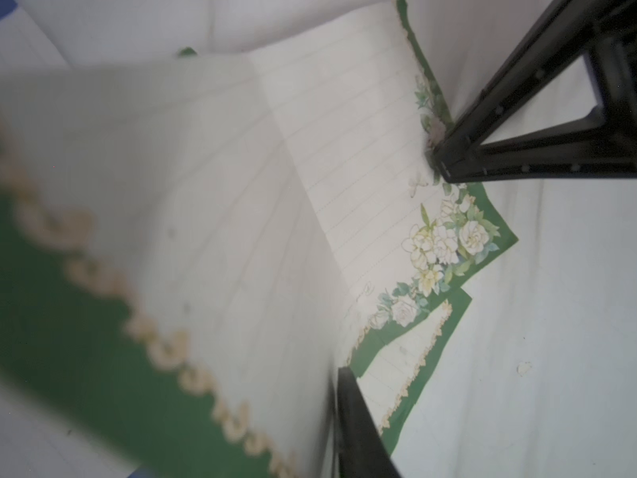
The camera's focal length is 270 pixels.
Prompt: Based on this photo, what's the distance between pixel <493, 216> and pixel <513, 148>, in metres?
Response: 0.050 metres

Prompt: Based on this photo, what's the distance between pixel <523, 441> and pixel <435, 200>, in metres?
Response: 0.145 metres

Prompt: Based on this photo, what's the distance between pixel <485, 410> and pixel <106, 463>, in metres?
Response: 0.179 metres

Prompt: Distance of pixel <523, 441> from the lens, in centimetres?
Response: 15.4 centimetres

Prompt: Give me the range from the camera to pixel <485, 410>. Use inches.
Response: 5.8 inches

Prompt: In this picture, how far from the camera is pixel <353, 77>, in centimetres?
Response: 11.8 centimetres

